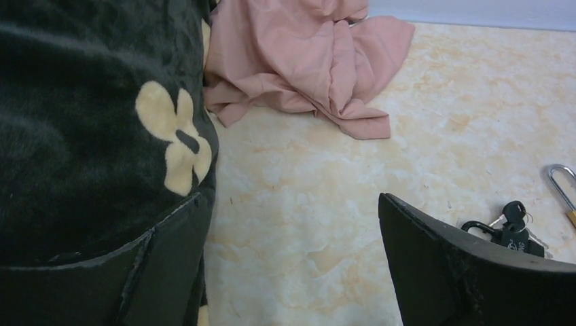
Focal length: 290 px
### What's the distance to pixel column 344, row 125 from the camera position? No need to be exact. Say it as you would aloud.
seventeen inches

### closest to cam between pixel column 4, row 146 and pixel column 104, row 175?
pixel column 4, row 146

### what depth is pixel column 428, row 105 at
No need to be exact. Say it as you would aloud.
nineteen inches

### Estimate how far from the lens pixel column 24, row 234 is. No need to be exact. Say it as you would aloud.
five inches

### Report the depth value at pixel column 541, row 190. No need to be exact. Say it as you would aloud.
sixteen inches

### depth of pixel column 494, row 210
No need to be exact. Say it as you would aloud.
sixteen inches

### Length of the straight line joining pixel column 494, row 210 and pixel column 541, row 190? No need to be exact. Say it as you would aloud.
four inches

### Find the distance between pixel column 24, row 234 and pixel column 344, row 125. No need to be exact. Say it as you would aloud.
fourteen inches

